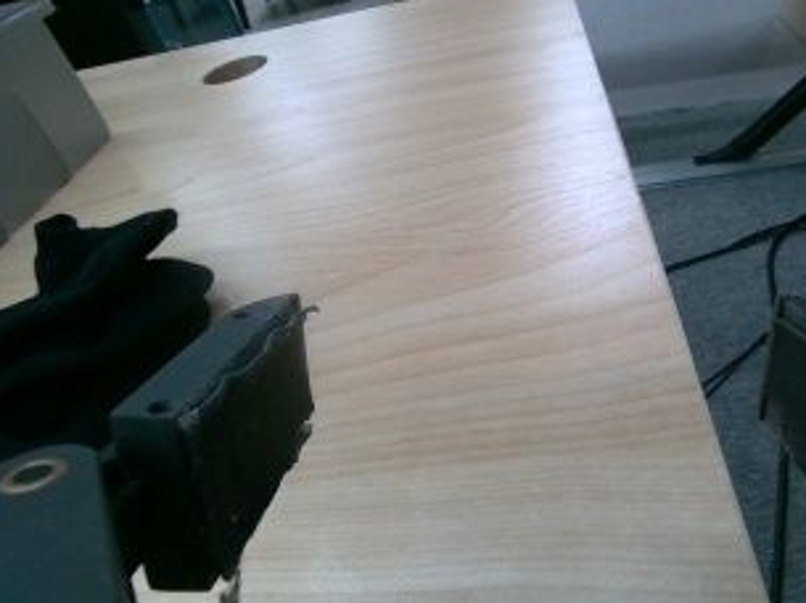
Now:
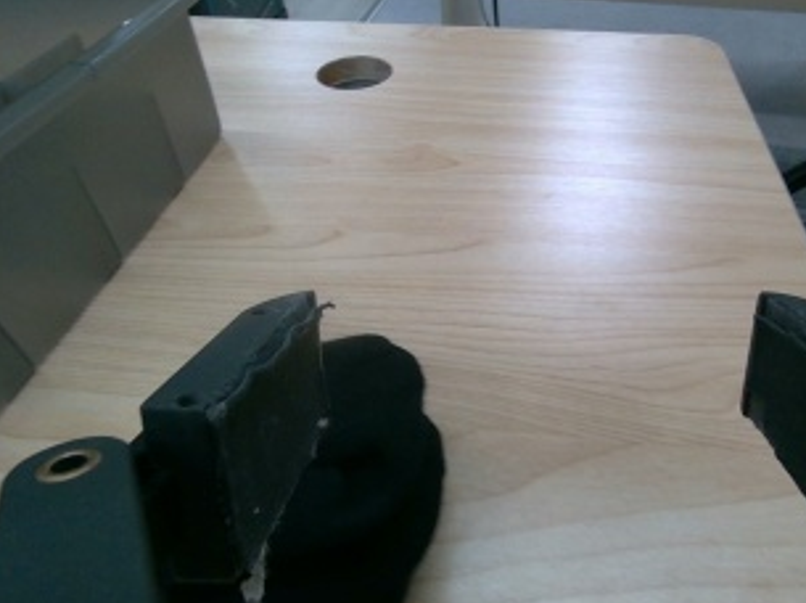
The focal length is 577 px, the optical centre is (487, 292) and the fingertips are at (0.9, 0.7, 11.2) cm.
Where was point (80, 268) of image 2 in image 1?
out of view
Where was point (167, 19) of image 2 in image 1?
[15, 28]
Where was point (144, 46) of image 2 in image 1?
out of view
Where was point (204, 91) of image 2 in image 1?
[80, 95]
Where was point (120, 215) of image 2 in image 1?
[1, 199]
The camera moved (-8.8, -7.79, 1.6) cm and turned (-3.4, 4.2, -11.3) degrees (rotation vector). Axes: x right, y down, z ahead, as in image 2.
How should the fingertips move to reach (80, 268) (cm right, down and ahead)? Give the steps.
Match in image 1: out of view, so can't triangulate
Depth by eye ≈ 22.0 cm
Right of the camera ≈ -15.7 cm
Down from the camera ≈ -0.9 cm
Offset = (right, down, depth) - fingertips = (-15.7, -0.9, 22.0) - (0.9, 0.7, 11.2) = (-16.6, -1.6, 10.8) cm
If I closed now, would that point be between the fingertips? no
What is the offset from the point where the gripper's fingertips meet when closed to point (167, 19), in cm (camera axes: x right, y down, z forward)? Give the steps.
Match in image 1: (15, 28)
Lens distortion: small
Without the rotation = (15, 28) rotated by (3.4, -4.2, 11.3) degrees = (-7, -135)
Parallax in x = -7 - 167 = -174 px
Pixels from centre = -7 - 487 = -494 px
Depth = (focal length · move right - pixels from centre · move ahead) / parallax = (577 · (-8.8) - (-494) · 1.6) / (-174) = (-5077.6 - (-790.4)) / (-174) = -4287.2 / (-174) = 24.6 cm
Right of the camera ≈ -13.8 cm
Down from the camera ≈ -11.8 cm
Offset = (right, down, depth) - fingertips = (-13.8, -11.8, 24.6) - (0.9, 0.7, 11.2) = (-14.7, -12.5, 13.4) cm
If I closed now, would that point be between the fingertips? no
